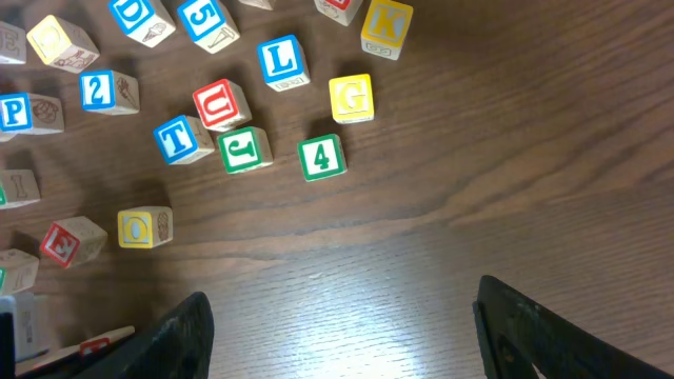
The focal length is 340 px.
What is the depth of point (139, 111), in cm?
30.0
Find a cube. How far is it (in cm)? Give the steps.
Location: (66, 51)
Endpoints: (42, 61), (81, 29)
Span in pixels = sqrt((81 - 42)^2 + (61 - 29)^2) = 50 px
True span: about 4.1 cm
Depth = focal length * true span / span in pixels = 340 * 4.1 / 50 = 27.9 cm
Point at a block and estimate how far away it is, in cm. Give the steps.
Location: (387, 42)
Endpoints: (365, 22), (406, 34)
Span in pixels = sqrt((406 - 365)^2 + (34 - 22)^2) = 43 px
True span: about 3.0 cm
Depth = focal length * true span / span in pixels = 340 * 3.0 / 43 = 23.7 cm
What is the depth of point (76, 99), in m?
0.307
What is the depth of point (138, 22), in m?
0.262
